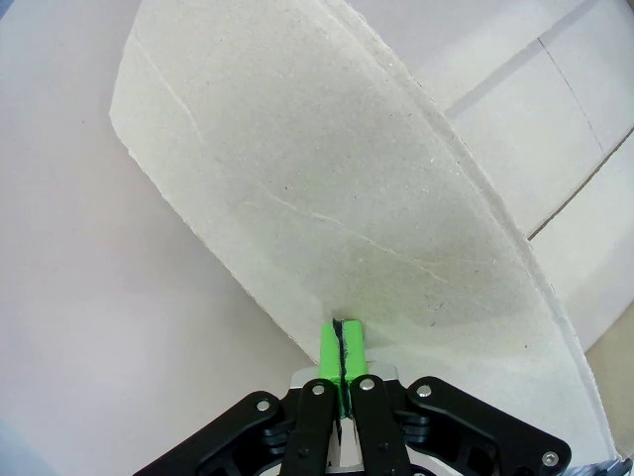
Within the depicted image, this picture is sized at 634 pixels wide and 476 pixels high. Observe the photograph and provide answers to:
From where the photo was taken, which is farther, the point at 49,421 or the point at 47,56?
the point at 49,421

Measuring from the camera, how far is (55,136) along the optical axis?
18.1 centimetres

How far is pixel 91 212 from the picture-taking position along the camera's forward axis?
193mm

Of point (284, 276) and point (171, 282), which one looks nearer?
point (284, 276)

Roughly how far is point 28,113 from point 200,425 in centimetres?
25.4

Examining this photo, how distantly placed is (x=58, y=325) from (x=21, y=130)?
0.471 feet

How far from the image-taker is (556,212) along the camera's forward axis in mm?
194

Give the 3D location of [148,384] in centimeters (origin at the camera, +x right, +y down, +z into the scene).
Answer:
(-11.9, 10.1, 22.3)

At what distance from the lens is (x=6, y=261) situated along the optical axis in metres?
0.201

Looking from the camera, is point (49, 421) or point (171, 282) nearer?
point (171, 282)

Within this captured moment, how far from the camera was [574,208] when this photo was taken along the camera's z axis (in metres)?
0.192

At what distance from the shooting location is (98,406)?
0.756 feet

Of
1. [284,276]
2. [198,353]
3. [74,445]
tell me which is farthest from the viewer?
[74,445]

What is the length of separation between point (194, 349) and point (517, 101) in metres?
0.252

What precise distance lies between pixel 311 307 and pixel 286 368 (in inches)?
3.05

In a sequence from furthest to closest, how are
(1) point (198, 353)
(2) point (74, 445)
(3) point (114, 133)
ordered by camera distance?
(2) point (74, 445) > (1) point (198, 353) > (3) point (114, 133)

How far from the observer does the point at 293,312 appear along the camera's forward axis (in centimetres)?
17.2

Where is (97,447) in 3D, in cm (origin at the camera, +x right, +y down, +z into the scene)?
(-19.8, 18.6, 24.4)

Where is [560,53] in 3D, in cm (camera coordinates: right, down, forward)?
(15.8, -12.2, 17.0)

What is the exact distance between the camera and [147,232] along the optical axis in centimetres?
19.7

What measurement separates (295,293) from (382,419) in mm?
83

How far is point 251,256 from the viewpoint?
161 millimetres

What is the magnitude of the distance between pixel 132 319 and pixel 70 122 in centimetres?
13.4
